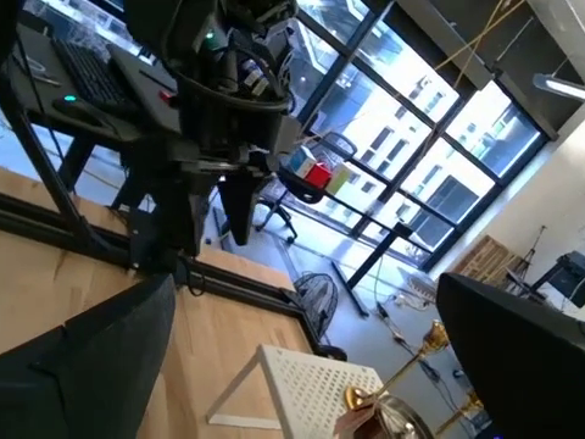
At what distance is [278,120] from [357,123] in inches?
168.05

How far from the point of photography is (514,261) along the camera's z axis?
5.750m

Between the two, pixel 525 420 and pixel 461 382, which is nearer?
pixel 525 420

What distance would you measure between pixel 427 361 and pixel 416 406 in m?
0.784

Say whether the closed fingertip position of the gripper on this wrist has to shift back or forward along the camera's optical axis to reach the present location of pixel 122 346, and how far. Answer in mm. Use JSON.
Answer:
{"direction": "back", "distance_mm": 34}

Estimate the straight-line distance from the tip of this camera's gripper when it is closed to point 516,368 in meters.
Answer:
0.050

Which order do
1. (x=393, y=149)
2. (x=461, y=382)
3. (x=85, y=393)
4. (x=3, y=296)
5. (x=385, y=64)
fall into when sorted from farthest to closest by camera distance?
(x=393, y=149) > (x=385, y=64) > (x=461, y=382) > (x=3, y=296) > (x=85, y=393)

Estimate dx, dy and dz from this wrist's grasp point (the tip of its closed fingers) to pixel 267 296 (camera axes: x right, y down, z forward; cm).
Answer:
(-6.6, 16.3, 81.2)

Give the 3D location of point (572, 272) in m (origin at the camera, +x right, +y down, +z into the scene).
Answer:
(2.422, 0.460, 3.481)

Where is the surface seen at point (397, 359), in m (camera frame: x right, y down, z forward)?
(0.839, 1.115, 3.173)

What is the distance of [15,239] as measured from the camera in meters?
0.605

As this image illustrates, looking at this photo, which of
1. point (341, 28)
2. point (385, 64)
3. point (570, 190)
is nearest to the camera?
point (341, 28)

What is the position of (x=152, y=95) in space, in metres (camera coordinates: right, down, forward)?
(-0.448, -0.397, 1.239)

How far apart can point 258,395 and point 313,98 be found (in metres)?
3.793

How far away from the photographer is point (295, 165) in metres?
2.556

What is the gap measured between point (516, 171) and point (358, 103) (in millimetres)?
2547

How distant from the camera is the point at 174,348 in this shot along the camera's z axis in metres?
0.630

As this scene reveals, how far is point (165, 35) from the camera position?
276 mm

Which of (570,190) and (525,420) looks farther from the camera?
(570,190)

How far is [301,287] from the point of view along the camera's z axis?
6.509 feet

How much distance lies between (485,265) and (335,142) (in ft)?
10.128

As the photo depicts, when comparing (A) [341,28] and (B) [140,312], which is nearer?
(B) [140,312]

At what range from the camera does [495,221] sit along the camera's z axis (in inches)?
210.76

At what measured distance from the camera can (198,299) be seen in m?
0.771

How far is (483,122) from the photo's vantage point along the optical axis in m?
4.875

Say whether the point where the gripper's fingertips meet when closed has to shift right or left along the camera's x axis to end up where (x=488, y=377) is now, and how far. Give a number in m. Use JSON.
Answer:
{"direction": "right", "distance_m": 0.037}

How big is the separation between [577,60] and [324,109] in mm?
2931
